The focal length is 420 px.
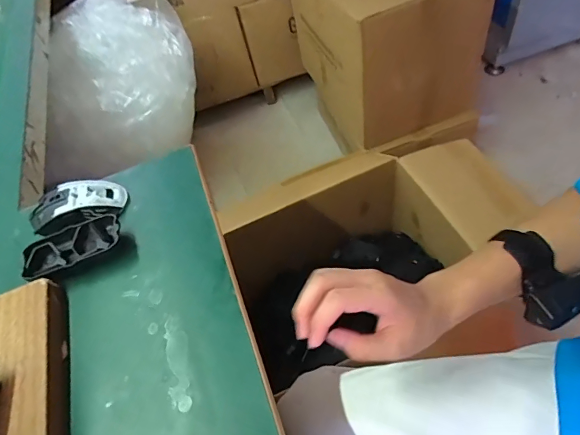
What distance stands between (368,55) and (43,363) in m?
0.941

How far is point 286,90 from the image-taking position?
1.712 metres

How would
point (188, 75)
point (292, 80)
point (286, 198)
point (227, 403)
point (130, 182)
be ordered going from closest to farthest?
1. point (227, 403)
2. point (130, 182)
3. point (286, 198)
4. point (188, 75)
5. point (292, 80)

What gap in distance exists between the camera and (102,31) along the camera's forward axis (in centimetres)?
103.8

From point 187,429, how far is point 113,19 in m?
1.028

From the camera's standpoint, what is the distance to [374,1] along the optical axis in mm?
1133

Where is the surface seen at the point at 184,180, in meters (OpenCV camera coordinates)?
(-0.135, -0.047, 0.534)

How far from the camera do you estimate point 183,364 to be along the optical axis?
39.3 centimetres

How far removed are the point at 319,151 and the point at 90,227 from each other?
1.364 metres

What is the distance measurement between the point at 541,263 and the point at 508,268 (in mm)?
31

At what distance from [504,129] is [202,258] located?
5.184 feet

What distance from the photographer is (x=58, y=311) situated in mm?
427

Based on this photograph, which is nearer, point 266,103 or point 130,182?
point 130,182

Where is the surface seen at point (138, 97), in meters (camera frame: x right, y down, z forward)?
(-0.374, -0.294, 1.024)

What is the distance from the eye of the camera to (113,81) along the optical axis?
3.328 ft

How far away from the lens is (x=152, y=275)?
0.460 m

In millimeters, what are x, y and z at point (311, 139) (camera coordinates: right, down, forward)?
(89, -331, 1760)

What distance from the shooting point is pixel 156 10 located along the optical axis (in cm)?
107.0

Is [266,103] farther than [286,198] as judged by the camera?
Yes

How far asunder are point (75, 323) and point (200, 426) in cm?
17.0

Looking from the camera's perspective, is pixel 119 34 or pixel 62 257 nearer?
pixel 62 257

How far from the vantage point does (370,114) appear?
1286mm

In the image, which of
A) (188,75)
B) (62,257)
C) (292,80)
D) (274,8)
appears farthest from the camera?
(292,80)
